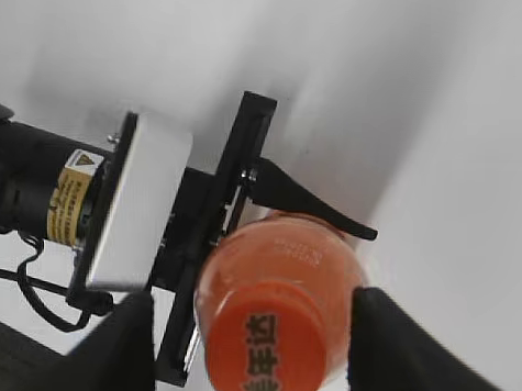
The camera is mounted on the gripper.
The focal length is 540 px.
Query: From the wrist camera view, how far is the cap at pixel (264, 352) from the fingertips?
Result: 0.5 centimeters
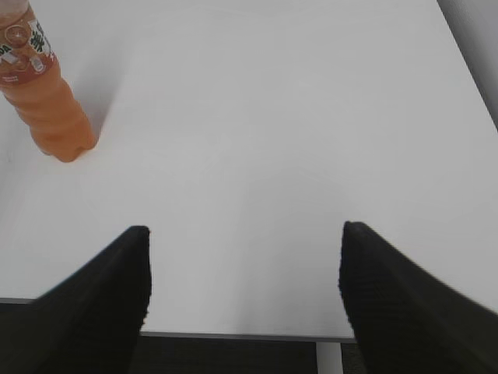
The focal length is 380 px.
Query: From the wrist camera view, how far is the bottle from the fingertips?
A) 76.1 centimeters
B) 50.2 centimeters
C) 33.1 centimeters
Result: C) 33.1 centimeters
